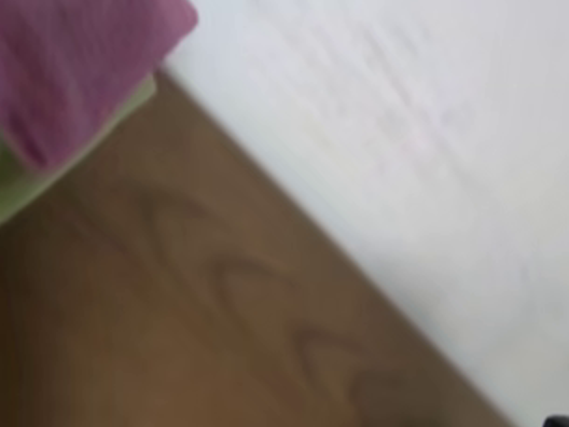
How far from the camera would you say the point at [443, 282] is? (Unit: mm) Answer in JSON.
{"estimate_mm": 628}
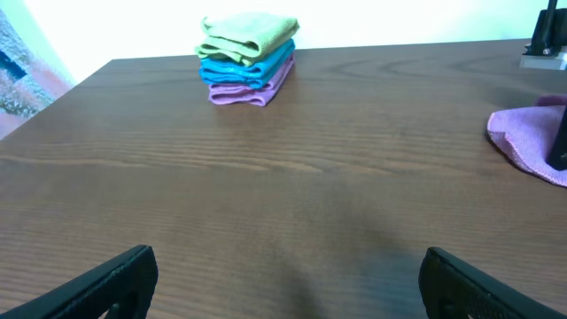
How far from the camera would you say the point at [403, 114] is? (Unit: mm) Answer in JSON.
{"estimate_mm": 386}
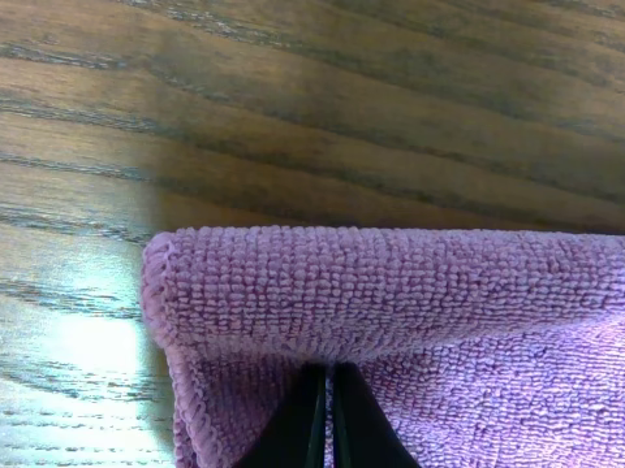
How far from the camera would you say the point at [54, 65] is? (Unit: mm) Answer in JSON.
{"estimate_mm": 78}
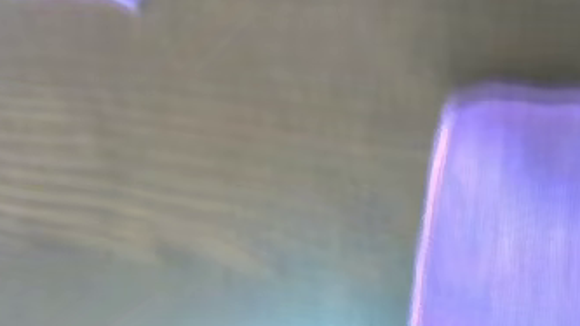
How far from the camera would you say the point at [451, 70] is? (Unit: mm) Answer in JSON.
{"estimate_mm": 264}
